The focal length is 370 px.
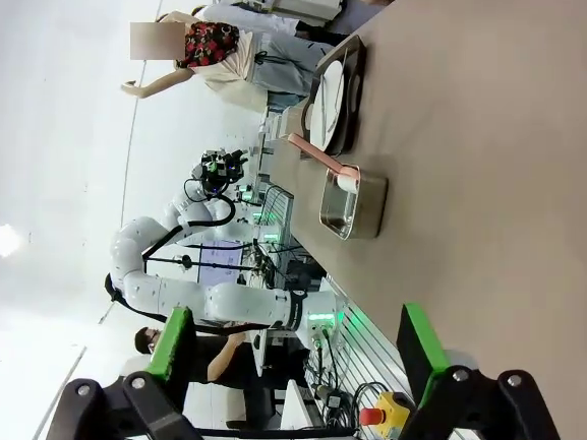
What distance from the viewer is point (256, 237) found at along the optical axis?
2.241m

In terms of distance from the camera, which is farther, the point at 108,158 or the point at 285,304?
the point at 108,158

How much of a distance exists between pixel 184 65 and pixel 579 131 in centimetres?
178.2

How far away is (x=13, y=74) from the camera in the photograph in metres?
3.575

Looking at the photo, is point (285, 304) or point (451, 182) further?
point (285, 304)

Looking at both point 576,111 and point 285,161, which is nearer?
point 576,111

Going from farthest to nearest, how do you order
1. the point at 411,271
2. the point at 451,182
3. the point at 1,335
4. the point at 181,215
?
the point at 1,335, the point at 181,215, the point at 411,271, the point at 451,182

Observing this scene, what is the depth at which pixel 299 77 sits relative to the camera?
1821 mm

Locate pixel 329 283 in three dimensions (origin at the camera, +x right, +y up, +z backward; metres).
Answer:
(0.116, -0.206, -1.194)

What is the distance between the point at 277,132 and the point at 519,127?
2394 mm

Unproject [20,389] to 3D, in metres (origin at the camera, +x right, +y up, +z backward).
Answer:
(-2.453, -1.520, -2.405)

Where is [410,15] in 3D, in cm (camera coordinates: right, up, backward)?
(20.5, 36.2, -56.2)

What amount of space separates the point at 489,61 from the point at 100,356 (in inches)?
162.10

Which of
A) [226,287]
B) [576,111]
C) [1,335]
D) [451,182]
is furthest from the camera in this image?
[1,335]

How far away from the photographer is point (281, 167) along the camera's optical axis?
2685 millimetres

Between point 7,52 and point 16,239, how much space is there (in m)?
2.537

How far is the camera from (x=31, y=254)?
408.9 centimetres

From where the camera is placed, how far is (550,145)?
0.905 feet

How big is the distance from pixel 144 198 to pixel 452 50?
4444 millimetres

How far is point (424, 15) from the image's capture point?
0.516 meters

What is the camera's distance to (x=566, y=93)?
10.08 inches

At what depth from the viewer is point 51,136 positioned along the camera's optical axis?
390.8cm

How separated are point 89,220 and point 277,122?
301.5 centimetres
